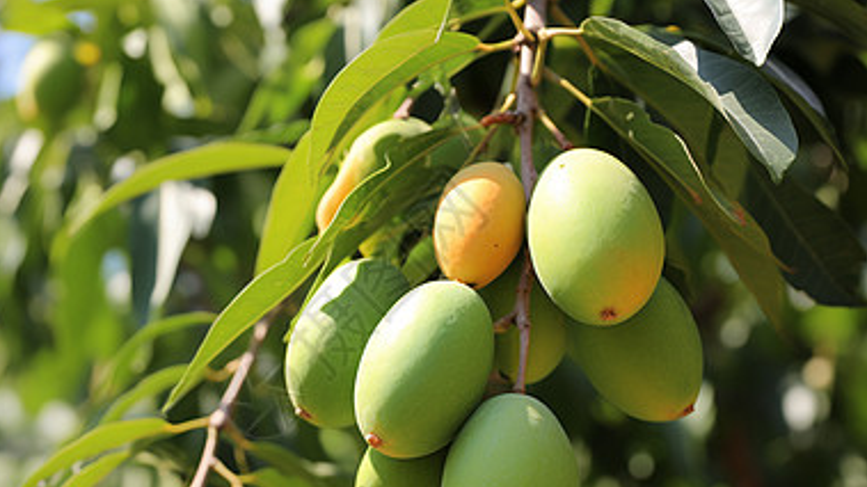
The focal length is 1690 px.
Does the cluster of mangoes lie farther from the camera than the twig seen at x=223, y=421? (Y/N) N.
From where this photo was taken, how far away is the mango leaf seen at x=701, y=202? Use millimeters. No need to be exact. Approx. 880 millimetres.
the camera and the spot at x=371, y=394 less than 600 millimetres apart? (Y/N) N.
